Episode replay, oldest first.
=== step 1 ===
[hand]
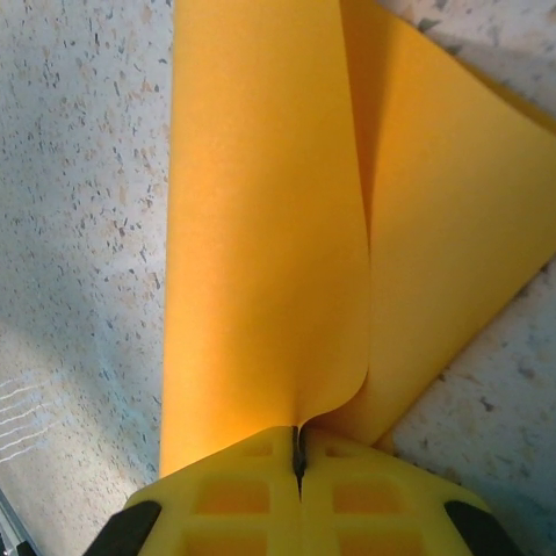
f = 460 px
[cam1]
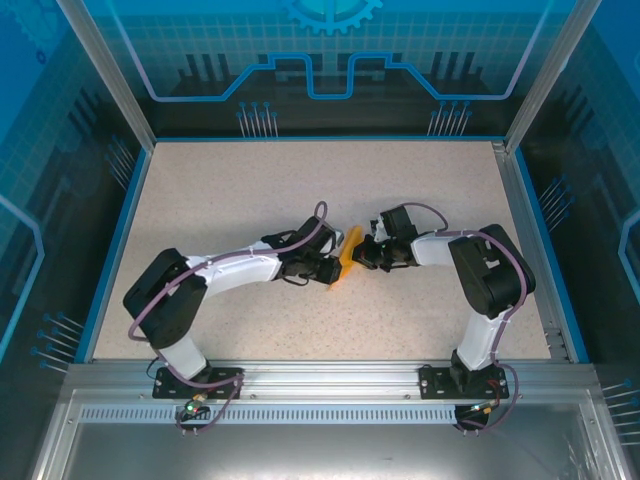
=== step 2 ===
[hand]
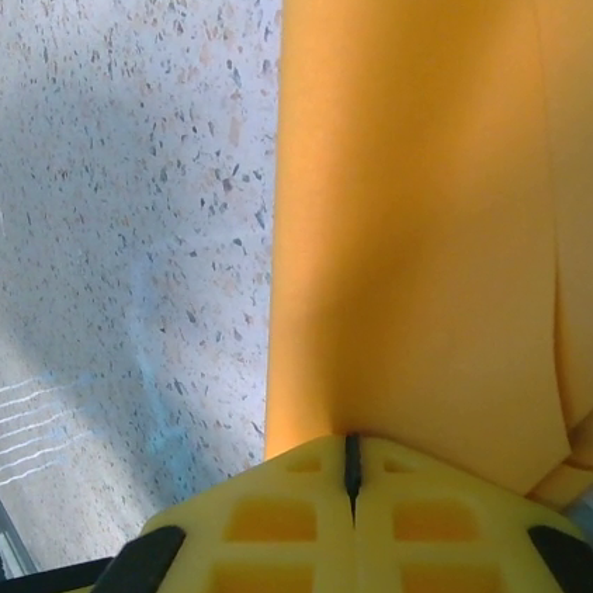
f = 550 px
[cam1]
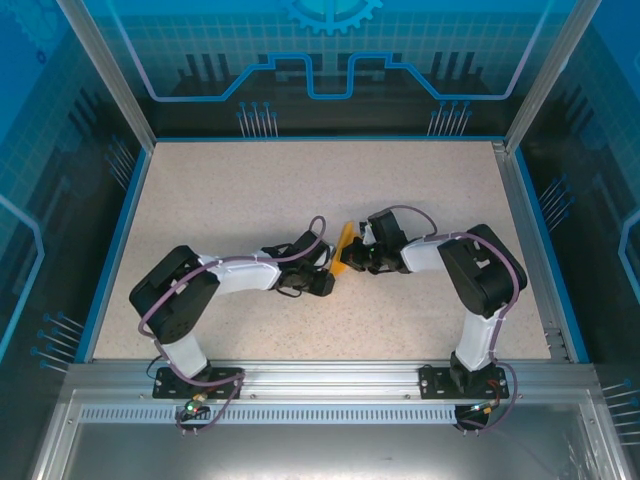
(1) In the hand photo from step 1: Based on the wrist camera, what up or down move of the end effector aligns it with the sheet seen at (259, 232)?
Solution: Up 4.4 centimetres.
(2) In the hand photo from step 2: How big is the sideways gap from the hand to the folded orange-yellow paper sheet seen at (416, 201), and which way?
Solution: Right 0.8 centimetres.
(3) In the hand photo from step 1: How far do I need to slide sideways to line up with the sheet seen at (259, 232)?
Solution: Left 0.8 centimetres.
